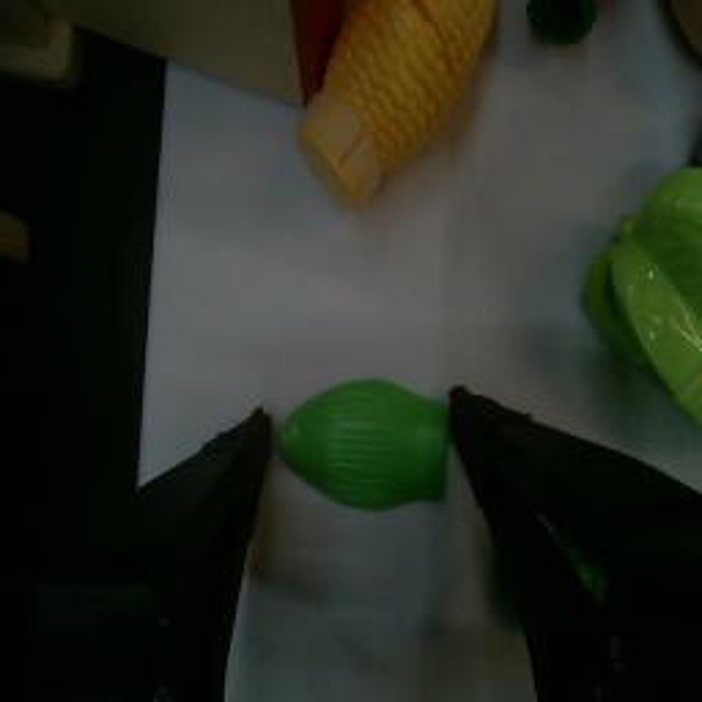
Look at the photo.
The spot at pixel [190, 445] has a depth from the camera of 6 in.
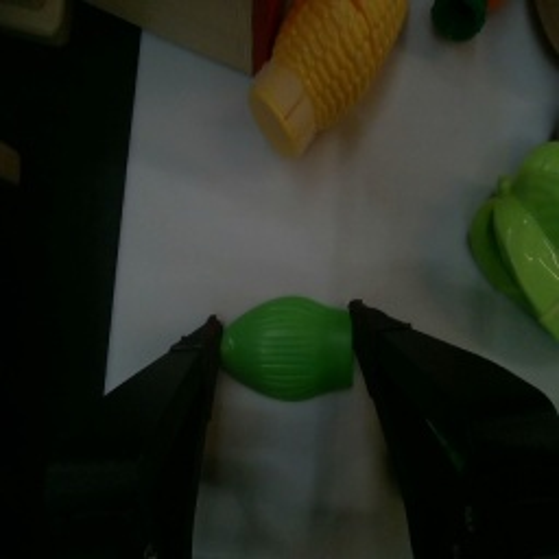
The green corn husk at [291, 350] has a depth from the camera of 5 in.
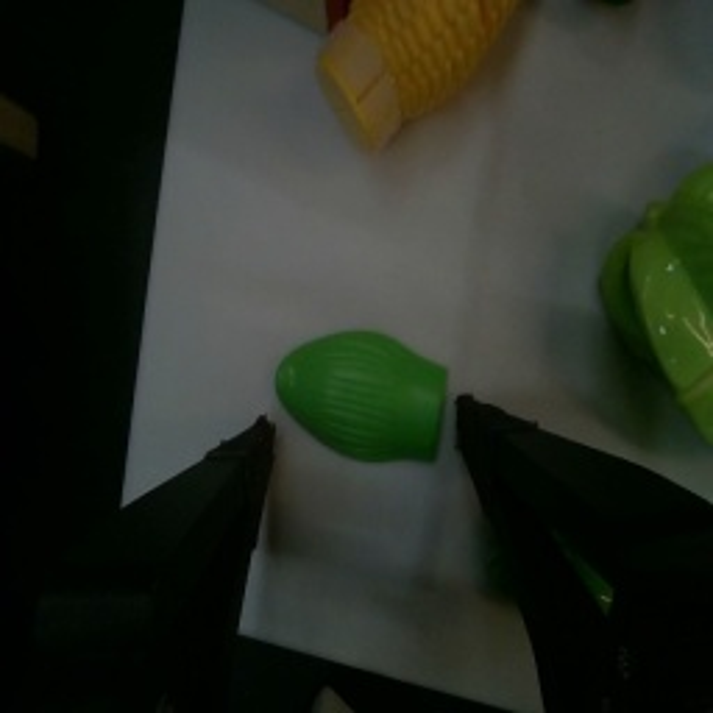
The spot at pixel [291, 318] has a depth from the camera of 6 in.
